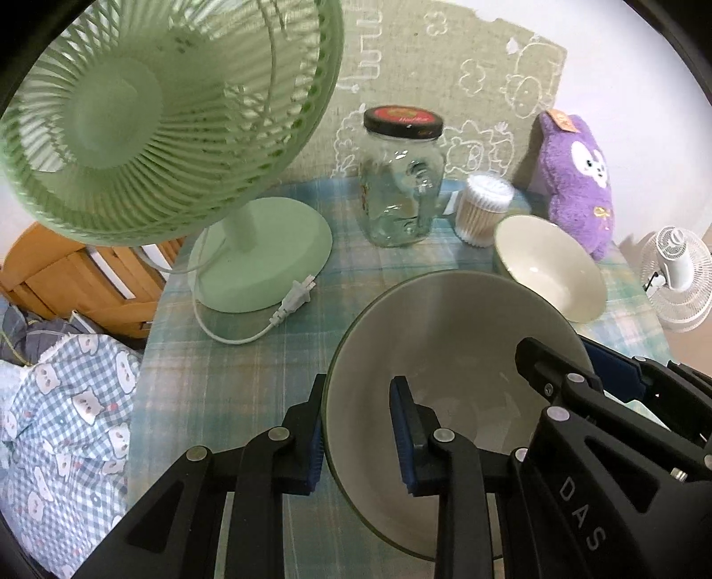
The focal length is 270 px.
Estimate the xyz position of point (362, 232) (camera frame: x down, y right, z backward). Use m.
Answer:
(-0.091, 0.004, -0.309)

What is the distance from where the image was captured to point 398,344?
0.126 metres

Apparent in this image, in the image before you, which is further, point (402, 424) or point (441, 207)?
point (441, 207)

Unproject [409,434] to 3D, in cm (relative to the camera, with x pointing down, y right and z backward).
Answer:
(3.9, 1.6, -7.9)

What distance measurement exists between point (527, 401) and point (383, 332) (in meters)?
0.092

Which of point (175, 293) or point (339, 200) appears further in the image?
point (339, 200)

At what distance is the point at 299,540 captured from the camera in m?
0.141

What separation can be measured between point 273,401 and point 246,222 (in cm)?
17.4

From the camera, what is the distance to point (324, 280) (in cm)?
27.0

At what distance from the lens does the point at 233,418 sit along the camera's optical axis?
0.193 metres

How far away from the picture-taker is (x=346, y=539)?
143 millimetres

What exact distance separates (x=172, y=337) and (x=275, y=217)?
177mm

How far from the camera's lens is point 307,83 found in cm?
9.9

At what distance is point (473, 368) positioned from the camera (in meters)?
0.144

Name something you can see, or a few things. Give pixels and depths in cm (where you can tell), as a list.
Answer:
- lidded glass jar (400, 178)
- smaller cream bowl (551, 267): 23.3 cm
- green desk fan (151, 129)

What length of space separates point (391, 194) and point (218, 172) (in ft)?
0.519

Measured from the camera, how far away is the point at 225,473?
63 mm

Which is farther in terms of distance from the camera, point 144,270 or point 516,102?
point 144,270
